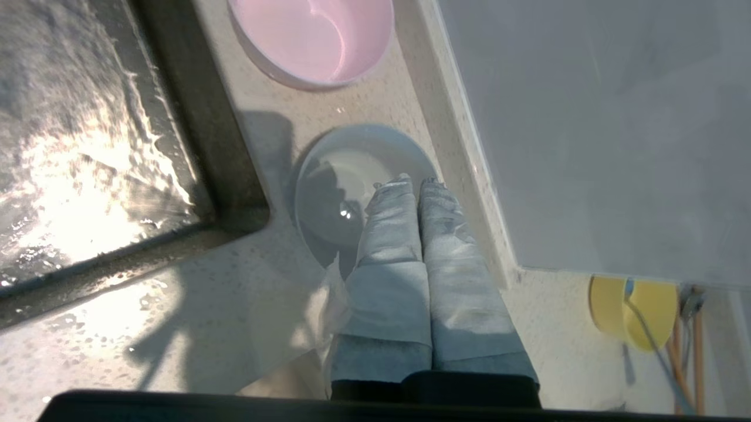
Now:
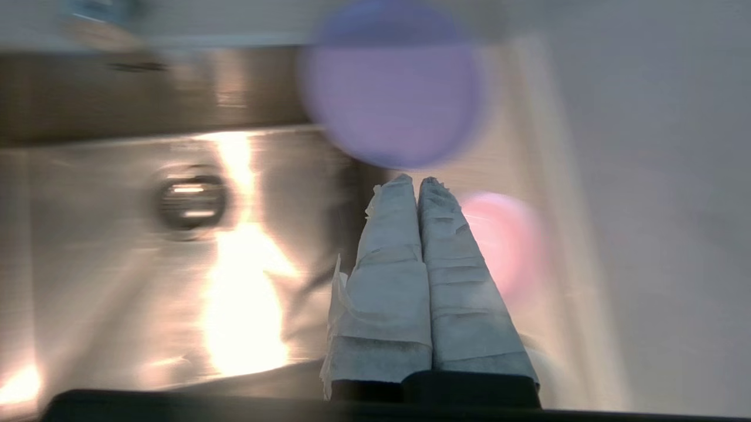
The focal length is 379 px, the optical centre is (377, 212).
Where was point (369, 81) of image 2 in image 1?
out of view
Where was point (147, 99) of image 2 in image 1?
out of view
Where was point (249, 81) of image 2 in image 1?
out of view
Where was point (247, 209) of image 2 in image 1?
out of view
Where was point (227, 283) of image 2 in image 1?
out of view
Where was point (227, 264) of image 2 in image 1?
out of view
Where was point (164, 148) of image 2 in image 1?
out of view
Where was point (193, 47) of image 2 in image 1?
out of view
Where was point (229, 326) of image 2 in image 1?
out of view
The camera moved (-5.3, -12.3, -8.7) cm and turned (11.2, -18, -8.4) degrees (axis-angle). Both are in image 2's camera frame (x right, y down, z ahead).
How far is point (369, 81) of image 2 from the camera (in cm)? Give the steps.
In image 1: out of view, so can't triangulate
Depth by eye ≈ 44.3 cm
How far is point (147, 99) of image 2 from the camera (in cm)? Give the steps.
In image 1: out of view, so can't triangulate
Depth by eye ≈ 52.9 cm
